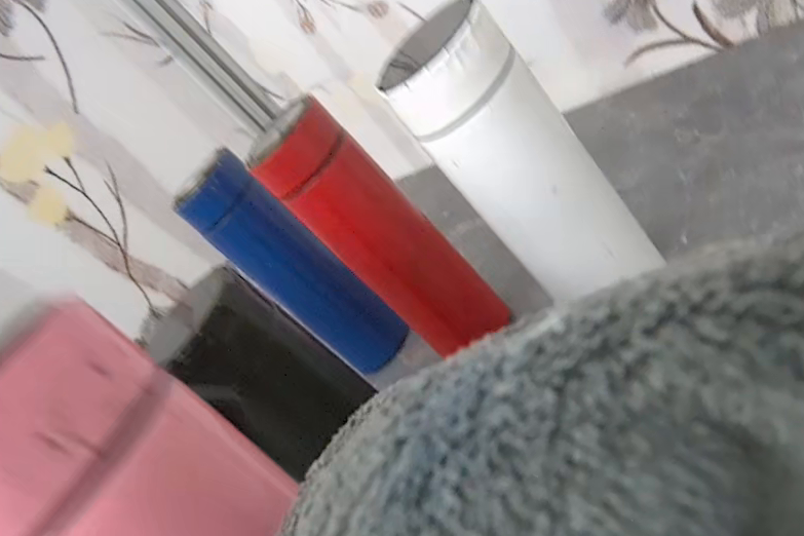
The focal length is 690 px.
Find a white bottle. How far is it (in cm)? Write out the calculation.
Position in the image: (454, 82)
Edges: (467, 199), (567, 123)
Apparent size = √((567 − 467)² + (199 − 123)²) = 126 px
Real size ≈ 5.9 cm
Depth = focal length × real size ÷ apparent size = 690 × 5.9 ÷ 126 = 32.3 cm
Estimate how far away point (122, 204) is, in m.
0.801
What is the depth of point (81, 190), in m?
0.773
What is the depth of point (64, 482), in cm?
14.3
